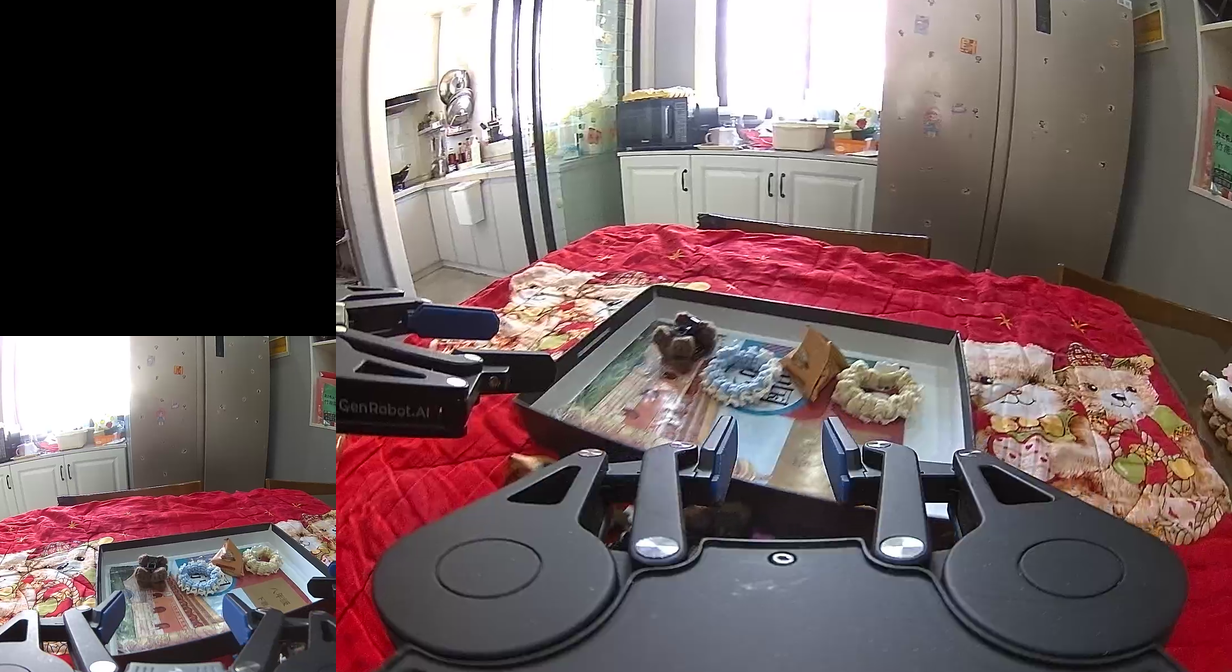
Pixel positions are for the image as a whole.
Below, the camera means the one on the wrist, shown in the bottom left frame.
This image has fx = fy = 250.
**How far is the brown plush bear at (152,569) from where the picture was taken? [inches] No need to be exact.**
13 in

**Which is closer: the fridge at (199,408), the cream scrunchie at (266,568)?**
the cream scrunchie

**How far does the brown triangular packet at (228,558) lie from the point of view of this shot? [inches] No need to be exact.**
14 in

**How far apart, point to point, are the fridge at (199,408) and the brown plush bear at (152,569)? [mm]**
1288 mm

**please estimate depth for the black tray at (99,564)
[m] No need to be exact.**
0.34 m

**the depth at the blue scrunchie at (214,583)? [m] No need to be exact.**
0.33 m

